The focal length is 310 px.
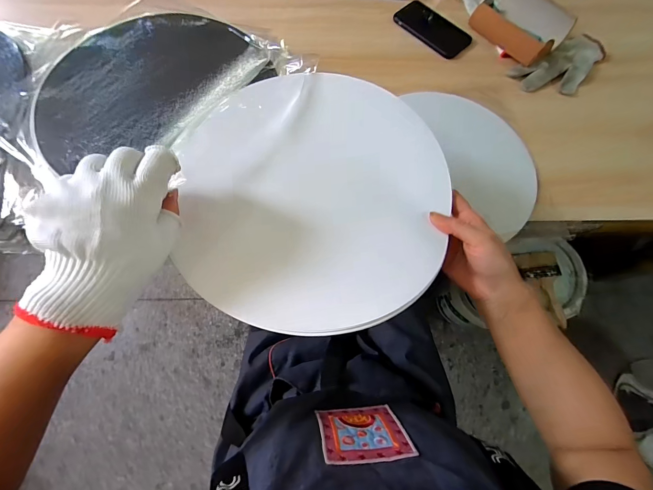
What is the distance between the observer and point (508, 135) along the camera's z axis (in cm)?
49.0

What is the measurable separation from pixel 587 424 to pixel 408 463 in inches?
8.18

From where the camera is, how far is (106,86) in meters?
0.41

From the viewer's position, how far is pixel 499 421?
41.76 inches

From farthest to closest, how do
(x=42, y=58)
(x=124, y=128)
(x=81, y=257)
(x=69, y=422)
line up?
(x=69, y=422), (x=42, y=58), (x=124, y=128), (x=81, y=257)

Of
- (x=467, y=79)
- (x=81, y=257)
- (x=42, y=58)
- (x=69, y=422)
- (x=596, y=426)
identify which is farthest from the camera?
(x=69, y=422)

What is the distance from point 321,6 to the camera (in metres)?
0.63

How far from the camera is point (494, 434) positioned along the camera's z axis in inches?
42.03

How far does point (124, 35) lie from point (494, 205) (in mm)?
616

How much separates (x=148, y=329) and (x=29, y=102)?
3.132 feet

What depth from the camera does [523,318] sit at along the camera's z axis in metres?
0.33

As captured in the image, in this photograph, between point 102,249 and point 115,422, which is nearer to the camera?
point 102,249

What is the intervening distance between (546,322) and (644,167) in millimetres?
649

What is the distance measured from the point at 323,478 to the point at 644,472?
12.60 inches

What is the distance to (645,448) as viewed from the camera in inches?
44.74

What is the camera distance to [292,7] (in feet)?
2.03

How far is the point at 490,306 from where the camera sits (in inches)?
13.31

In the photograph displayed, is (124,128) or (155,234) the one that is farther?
(124,128)

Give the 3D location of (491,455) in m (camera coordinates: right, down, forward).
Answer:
(0.151, 0.193, 0.286)

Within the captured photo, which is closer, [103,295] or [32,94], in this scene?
[103,295]

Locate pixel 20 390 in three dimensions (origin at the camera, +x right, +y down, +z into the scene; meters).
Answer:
(-0.211, 0.100, 0.216)

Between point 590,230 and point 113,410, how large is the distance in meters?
1.44

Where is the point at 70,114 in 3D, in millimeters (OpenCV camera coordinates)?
(-322, -164, 392)
